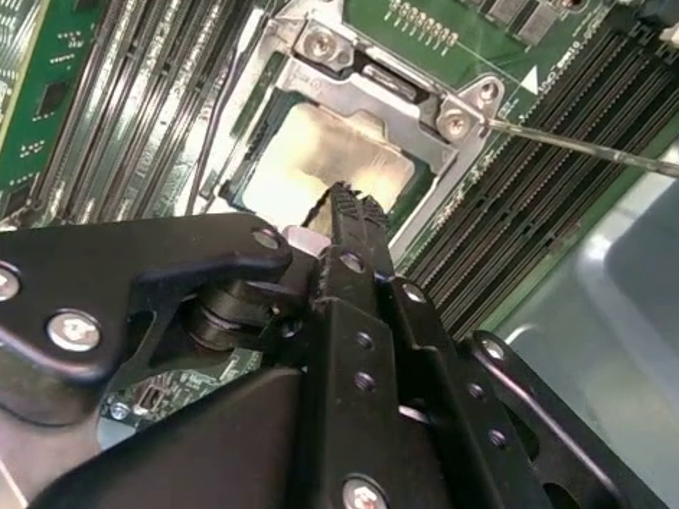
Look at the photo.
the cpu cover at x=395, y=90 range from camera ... 164 mm
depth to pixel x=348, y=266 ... 125 mm
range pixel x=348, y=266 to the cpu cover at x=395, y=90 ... 65 mm
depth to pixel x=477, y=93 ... 170 mm
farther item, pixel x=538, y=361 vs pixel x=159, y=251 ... pixel x=538, y=361
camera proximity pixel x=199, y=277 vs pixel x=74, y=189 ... pixel x=199, y=277
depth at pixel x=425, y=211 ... 190 mm
